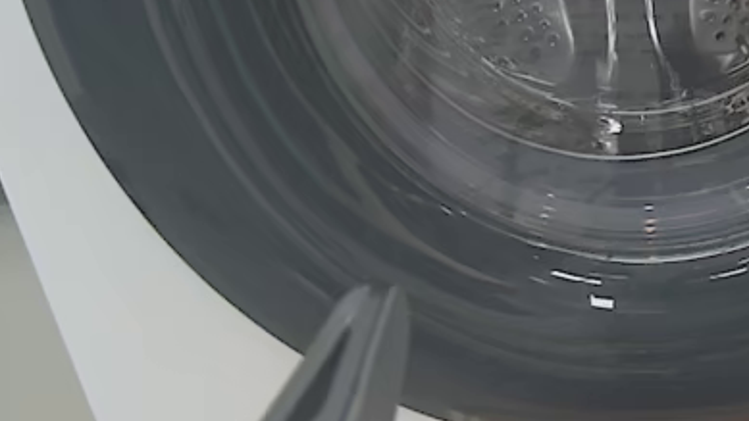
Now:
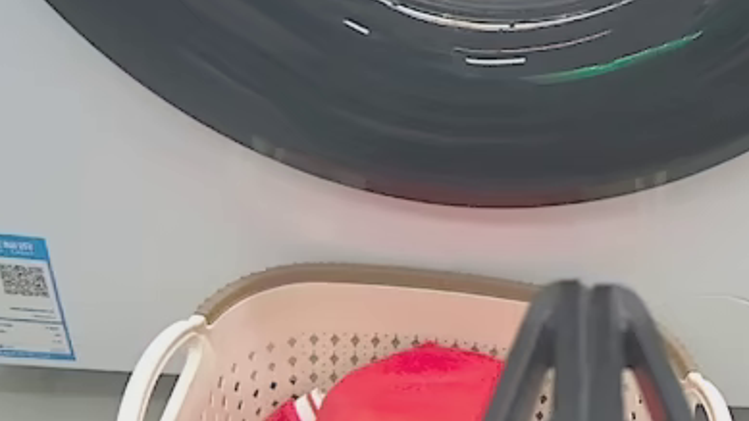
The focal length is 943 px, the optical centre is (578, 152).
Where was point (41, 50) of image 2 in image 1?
[237, 346]
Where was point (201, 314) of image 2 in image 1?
out of view
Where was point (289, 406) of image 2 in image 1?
out of view
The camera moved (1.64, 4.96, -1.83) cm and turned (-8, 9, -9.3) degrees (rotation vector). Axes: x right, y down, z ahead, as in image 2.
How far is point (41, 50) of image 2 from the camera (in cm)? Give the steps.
Same point in image 1: (237, 346)
Lens distortion: too large to triangulate
Estimated depth: about 45.5 cm
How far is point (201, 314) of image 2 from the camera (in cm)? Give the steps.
Same point in image 1: out of view, so can't triangulate
Estimated depth: about 48.5 cm
